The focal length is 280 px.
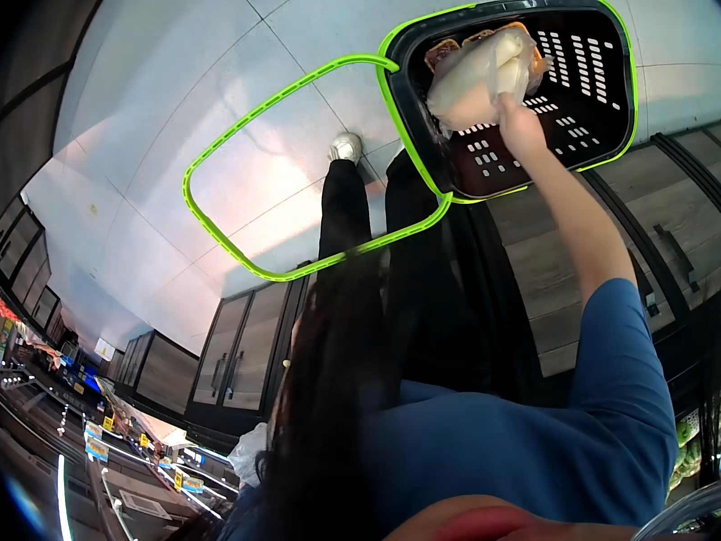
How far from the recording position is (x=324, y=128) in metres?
0.823

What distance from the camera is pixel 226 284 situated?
1.625m

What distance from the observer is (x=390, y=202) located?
79.1 cm

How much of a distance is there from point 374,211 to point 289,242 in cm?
47.5

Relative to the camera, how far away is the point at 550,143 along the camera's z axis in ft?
1.586

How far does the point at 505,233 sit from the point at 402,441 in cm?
79.4

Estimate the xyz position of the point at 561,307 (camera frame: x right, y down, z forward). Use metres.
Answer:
(0.488, 0.095, 0.544)

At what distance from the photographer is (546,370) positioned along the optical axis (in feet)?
1.607

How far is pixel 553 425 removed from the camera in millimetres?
142

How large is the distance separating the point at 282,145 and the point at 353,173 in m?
0.274

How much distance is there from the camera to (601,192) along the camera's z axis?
0.627m

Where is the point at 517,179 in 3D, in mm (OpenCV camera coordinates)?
(314, -181, 471)

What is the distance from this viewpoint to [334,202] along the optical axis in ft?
2.849

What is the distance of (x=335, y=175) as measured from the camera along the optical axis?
2.900ft

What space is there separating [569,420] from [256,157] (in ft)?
3.586

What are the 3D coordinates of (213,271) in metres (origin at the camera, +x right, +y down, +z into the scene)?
(-0.921, 0.013, 1.566)
